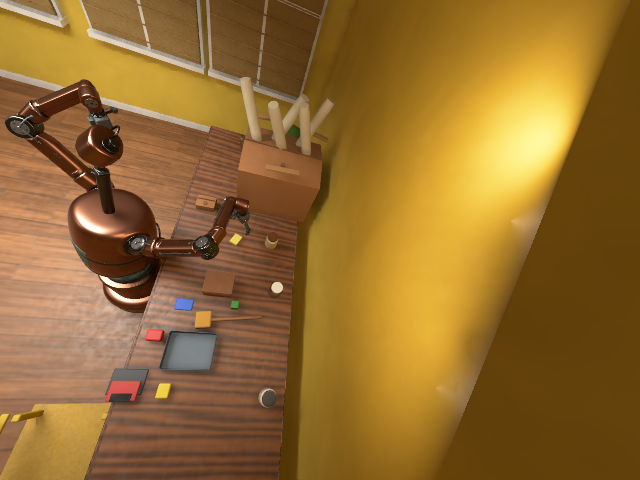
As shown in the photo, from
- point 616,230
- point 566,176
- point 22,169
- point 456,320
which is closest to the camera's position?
point 616,230

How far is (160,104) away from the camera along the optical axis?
9.345ft

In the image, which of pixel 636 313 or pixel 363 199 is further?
pixel 363 199

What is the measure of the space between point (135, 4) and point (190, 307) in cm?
252.6

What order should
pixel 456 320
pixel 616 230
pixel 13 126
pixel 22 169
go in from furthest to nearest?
pixel 22 169 > pixel 13 126 > pixel 456 320 > pixel 616 230

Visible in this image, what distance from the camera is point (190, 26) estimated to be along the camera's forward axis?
2144mm

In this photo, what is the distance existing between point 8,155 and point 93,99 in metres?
2.17

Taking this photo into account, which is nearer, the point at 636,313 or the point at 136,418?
the point at 636,313

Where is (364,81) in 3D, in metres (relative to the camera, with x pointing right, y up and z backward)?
(0.272, 0.969, -1.490)

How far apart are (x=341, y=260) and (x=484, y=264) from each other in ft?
2.79

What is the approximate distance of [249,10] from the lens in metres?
2.04

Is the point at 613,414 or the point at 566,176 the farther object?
the point at 566,176

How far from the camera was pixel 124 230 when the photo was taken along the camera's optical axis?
127.9 centimetres

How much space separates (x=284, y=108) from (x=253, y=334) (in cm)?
251.1

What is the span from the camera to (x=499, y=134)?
558mm

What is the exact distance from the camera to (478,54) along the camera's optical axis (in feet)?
2.16

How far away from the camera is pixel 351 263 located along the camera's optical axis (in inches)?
47.84

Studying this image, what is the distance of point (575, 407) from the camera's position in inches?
14.25

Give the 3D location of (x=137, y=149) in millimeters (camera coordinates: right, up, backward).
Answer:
(-2044, 1014, -2729)

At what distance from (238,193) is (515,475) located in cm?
181.4

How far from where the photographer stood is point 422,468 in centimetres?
60.3

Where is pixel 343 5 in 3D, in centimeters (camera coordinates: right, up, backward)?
(19.8, 197.7, -205.4)

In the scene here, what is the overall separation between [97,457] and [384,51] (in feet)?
7.97
